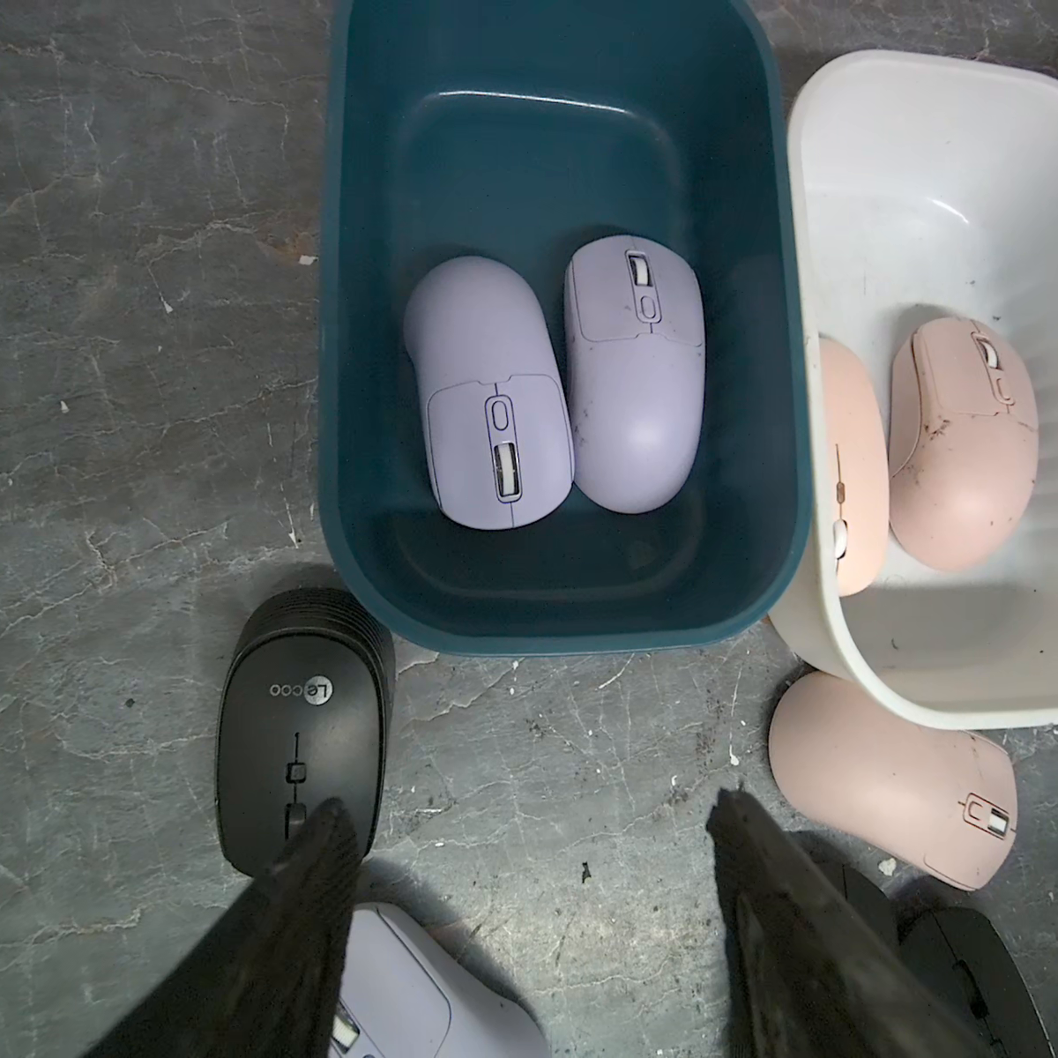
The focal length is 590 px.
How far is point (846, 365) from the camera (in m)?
0.26
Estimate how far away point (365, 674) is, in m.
0.21
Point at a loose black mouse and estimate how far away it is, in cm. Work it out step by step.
Pixel: (296, 732)
Opposite edges: (217, 725), (387, 741)
Span in pixels = √((387 - 217)² + (741 - 725)²) = 171 px
Real span ≈ 5.8 cm
Depth = focal length × real span / span in pixels = 590 × 5.8 / 171 = 20.0 cm
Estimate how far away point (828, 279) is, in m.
0.29
